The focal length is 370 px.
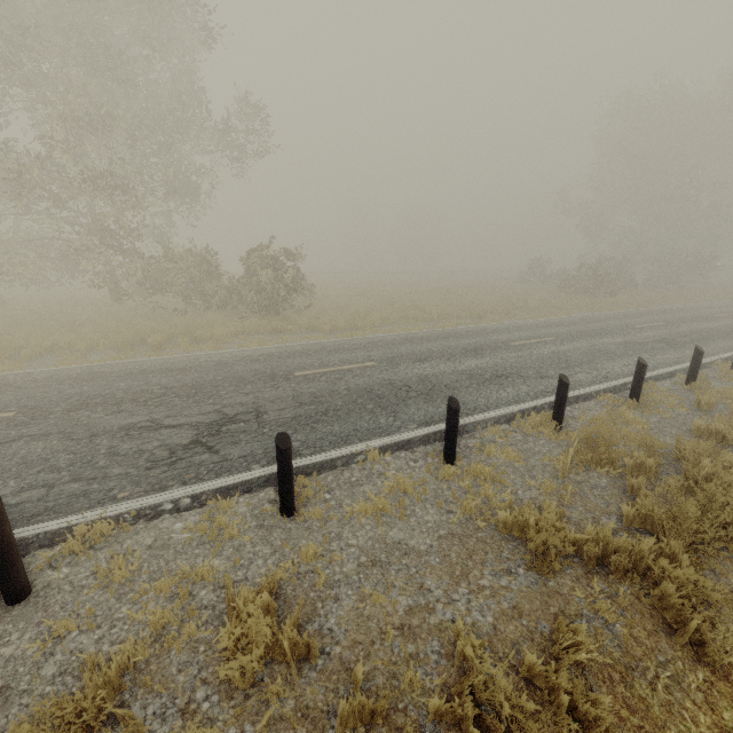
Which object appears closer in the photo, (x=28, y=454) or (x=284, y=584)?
(x=284, y=584)

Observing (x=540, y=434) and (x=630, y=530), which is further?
(x=540, y=434)

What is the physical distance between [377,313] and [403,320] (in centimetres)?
214

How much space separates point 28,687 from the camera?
271cm

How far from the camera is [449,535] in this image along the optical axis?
424 centimetres

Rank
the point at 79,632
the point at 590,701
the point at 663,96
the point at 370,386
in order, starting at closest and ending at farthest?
the point at 590,701
the point at 79,632
the point at 370,386
the point at 663,96

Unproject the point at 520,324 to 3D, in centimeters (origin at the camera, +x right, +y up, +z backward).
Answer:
(676, 184, -1609)

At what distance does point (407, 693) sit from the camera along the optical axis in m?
2.72

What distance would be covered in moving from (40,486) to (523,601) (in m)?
5.82

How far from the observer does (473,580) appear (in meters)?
3.66

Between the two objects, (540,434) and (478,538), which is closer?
(478,538)

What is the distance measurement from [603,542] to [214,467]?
485 cm

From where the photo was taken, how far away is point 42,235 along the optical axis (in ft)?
62.1

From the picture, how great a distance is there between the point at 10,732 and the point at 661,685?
4384 mm

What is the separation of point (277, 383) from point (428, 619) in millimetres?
5942

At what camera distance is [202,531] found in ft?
13.6

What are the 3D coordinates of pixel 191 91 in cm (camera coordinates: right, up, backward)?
(-862, 1360, -1809)

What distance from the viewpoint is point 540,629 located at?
321 centimetres

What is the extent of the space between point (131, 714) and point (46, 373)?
9304 mm

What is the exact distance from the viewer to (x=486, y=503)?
480 centimetres

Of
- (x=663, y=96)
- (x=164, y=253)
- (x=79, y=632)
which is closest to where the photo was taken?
(x=79, y=632)

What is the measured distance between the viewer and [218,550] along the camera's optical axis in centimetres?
399

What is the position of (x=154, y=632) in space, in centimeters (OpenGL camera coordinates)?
(-178, -223, -306)
